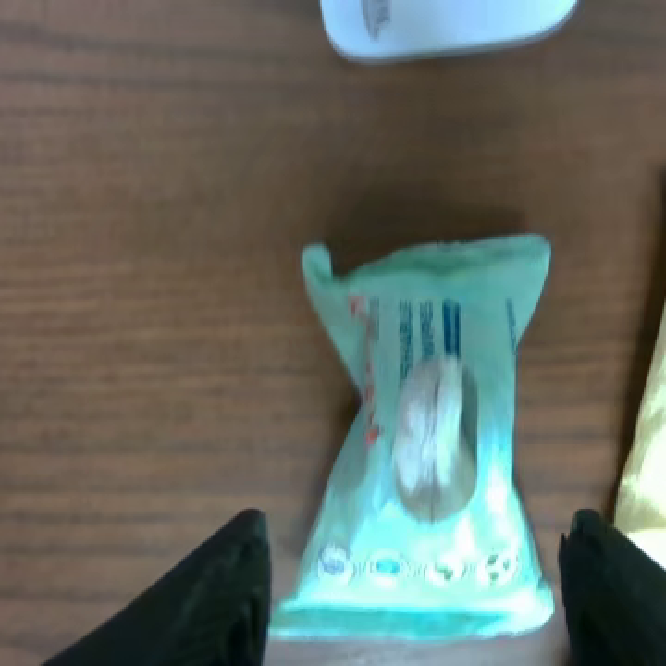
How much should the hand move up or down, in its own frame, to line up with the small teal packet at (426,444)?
Down: 0.024 m
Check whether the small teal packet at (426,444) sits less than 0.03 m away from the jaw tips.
No
